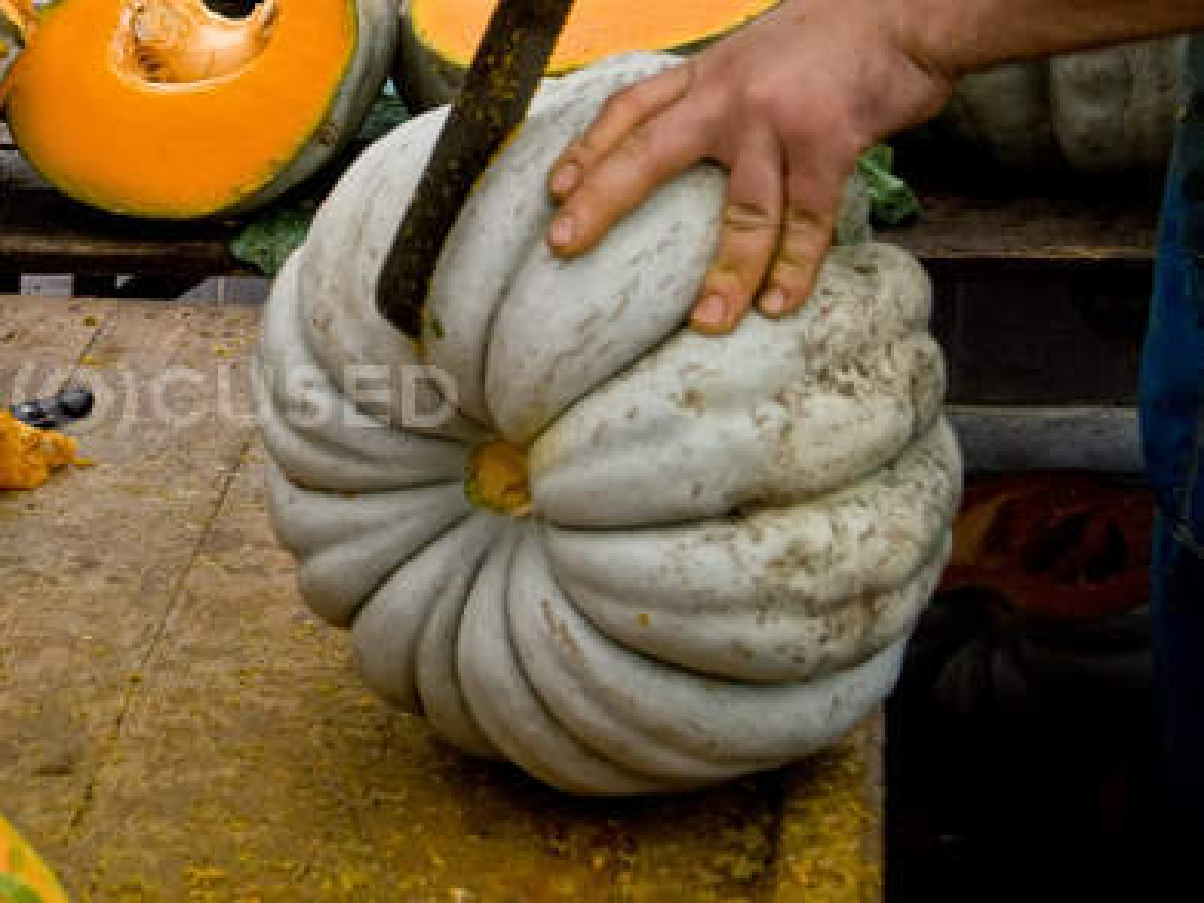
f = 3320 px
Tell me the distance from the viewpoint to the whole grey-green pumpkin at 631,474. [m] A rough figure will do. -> Approx. 1.42 meters
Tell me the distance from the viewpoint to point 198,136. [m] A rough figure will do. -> Approx. 2.33 meters
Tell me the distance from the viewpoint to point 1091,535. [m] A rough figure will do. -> Approx. 2.32 meters
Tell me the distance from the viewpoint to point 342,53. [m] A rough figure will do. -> Approx. 2.31 meters
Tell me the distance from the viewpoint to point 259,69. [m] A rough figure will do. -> Approx. 2.32 meters
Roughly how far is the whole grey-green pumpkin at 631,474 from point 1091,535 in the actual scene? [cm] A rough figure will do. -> Approx. 101 centimeters
